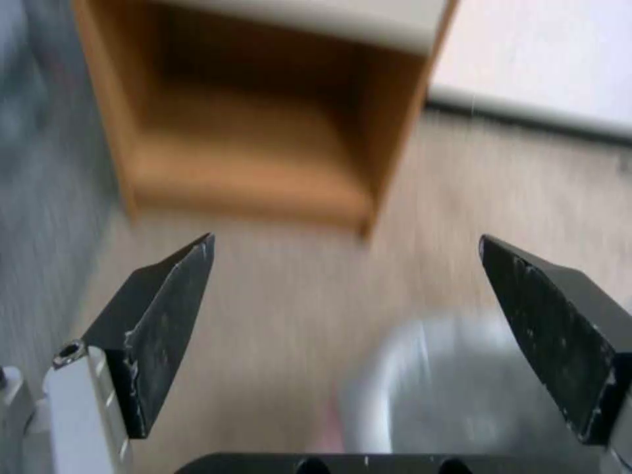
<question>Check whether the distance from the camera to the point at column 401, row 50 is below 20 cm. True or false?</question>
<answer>false</answer>
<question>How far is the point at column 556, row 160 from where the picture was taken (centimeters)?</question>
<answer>approximately 85.2 cm</answer>
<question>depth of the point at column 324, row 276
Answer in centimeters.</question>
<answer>approximately 51.6 cm</answer>
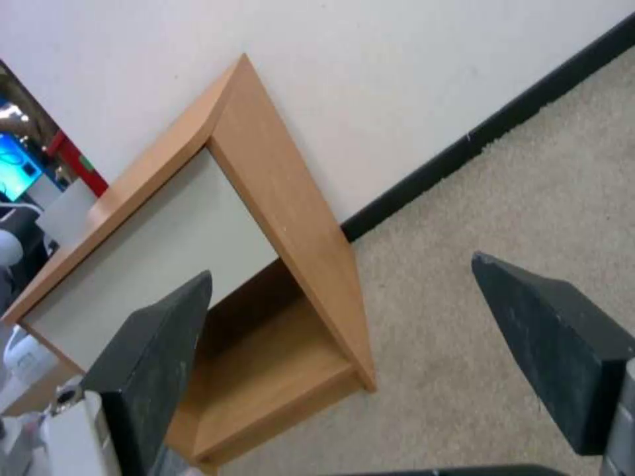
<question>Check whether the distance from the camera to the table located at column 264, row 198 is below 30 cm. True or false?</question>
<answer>false</answer>
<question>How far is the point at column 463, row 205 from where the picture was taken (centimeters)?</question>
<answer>approximately 73.7 cm</answer>
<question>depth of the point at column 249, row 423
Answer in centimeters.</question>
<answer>approximately 62.9 cm</answer>
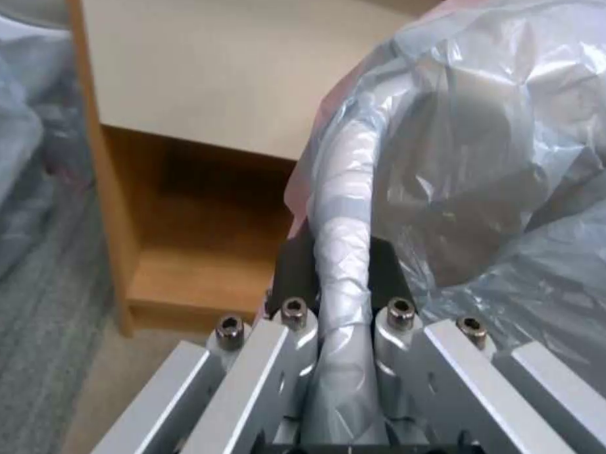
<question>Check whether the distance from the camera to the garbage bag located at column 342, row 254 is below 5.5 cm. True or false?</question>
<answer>false</answer>
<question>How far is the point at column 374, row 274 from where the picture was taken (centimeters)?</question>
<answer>approximately 11.2 cm</answer>
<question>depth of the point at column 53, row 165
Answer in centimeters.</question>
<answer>approximately 61.8 cm</answer>
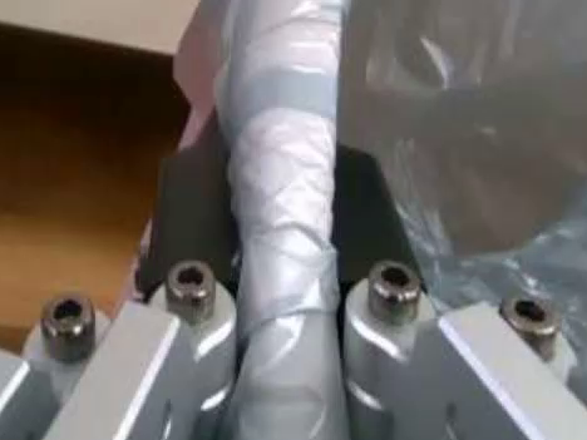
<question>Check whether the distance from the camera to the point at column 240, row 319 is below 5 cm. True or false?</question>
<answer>false</answer>
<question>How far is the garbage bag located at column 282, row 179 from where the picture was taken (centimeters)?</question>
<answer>approximately 10.5 cm</answer>
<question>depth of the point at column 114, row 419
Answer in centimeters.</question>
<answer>approximately 7.3 cm</answer>
